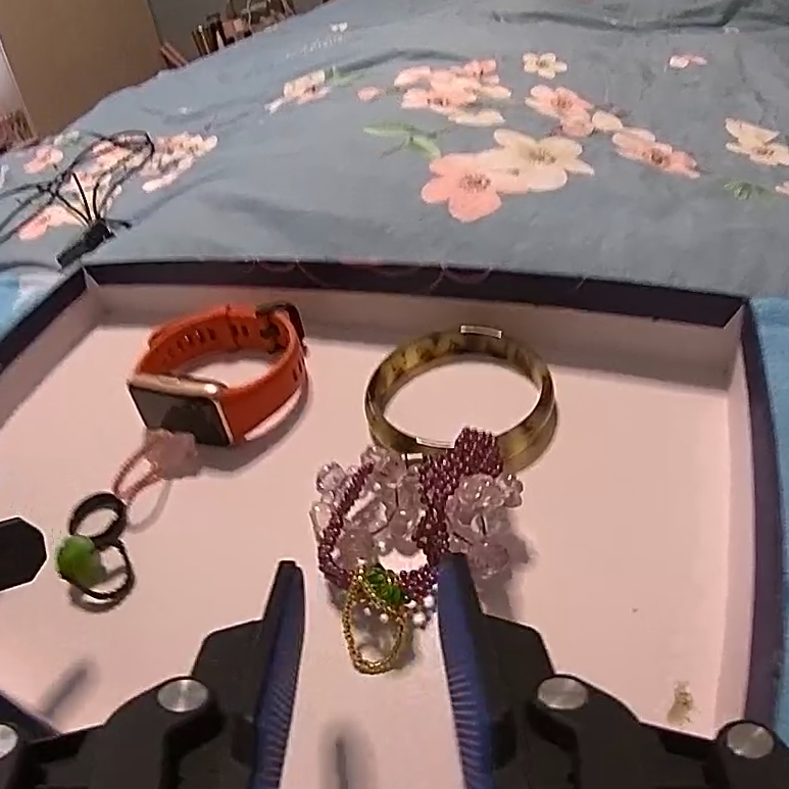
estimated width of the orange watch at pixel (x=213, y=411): 6.4 cm
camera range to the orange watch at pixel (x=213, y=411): 20.1 cm
